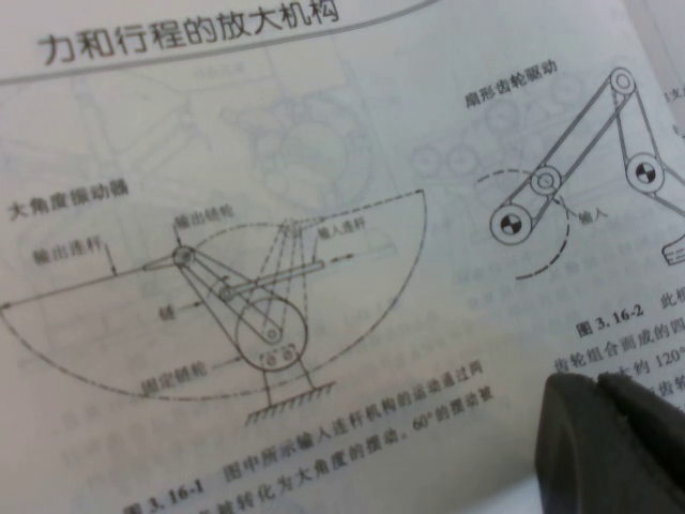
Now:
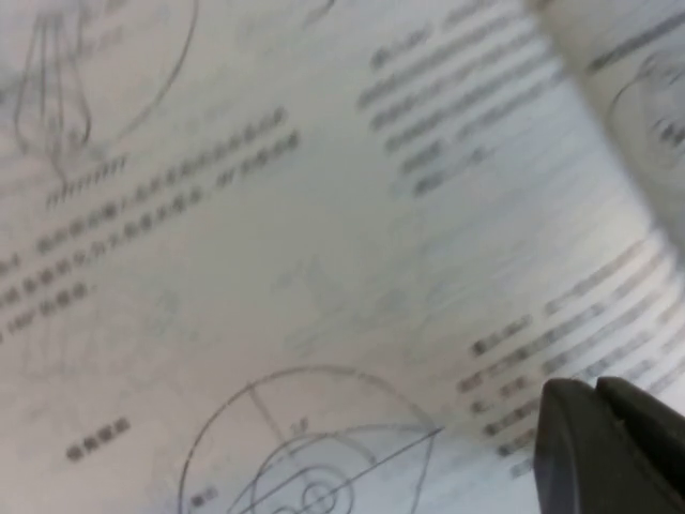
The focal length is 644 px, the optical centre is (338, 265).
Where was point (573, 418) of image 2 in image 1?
on the gripper
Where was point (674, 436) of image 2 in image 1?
on the gripper
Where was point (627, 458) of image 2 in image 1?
on the gripper
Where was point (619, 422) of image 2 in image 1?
on the gripper
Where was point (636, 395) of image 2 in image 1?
on the gripper
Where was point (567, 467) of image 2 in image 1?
on the gripper
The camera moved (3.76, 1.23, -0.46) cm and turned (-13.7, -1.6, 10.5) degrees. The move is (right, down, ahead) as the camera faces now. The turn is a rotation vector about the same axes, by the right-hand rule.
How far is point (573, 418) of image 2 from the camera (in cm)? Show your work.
Same point in image 1: it moves with the camera, so can't triangulate
Depth ≈ 9.6 cm
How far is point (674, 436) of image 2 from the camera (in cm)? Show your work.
Same point in image 1: it moves with the camera, so can't triangulate
Depth ≈ 8.9 cm
